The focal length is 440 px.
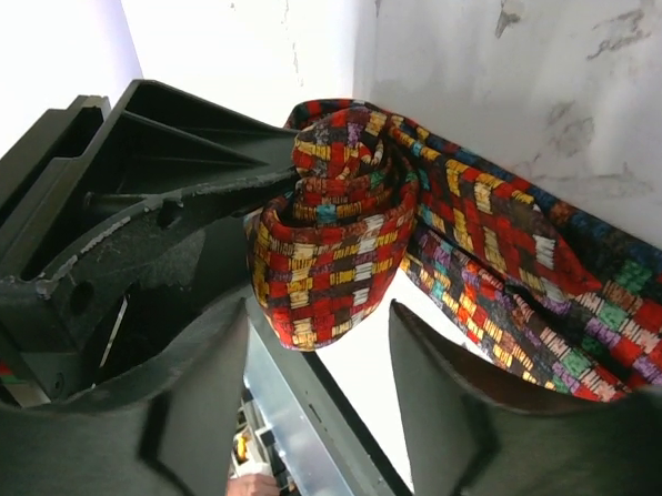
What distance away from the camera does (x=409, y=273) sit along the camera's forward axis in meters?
0.189

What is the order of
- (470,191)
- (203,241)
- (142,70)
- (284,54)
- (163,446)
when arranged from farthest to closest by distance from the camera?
1. (142,70)
2. (284,54)
3. (203,241)
4. (470,191)
5. (163,446)

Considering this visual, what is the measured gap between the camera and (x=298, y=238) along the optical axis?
0.137 meters

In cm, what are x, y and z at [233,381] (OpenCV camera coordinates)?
(-2.6, 3.6, 11.5)

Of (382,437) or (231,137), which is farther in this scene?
(382,437)

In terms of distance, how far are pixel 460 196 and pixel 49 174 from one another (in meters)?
0.116

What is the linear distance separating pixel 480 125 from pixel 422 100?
0.086 feet

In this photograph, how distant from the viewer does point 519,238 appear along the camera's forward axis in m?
0.120

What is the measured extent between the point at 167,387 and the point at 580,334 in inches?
4.20

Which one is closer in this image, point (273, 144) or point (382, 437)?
point (273, 144)

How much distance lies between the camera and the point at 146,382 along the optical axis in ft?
0.266

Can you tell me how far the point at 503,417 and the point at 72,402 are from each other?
65 mm

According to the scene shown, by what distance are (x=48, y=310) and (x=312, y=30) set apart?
160 millimetres

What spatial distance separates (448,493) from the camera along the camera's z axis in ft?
0.248

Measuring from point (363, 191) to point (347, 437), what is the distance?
30.1 centimetres

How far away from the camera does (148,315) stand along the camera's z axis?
0.499 feet

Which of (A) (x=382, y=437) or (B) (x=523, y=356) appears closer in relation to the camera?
(B) (x=523, y=356)

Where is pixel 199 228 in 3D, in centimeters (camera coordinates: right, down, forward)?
(-4.0, -0.6, 13.0)

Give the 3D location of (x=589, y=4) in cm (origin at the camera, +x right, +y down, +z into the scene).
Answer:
(5.5, -5.2, 9.3)

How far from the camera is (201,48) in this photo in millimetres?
347

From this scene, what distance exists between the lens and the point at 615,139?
0.322 ft

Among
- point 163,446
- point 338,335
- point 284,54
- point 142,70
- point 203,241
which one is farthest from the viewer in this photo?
point 142,70

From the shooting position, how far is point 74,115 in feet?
0.452
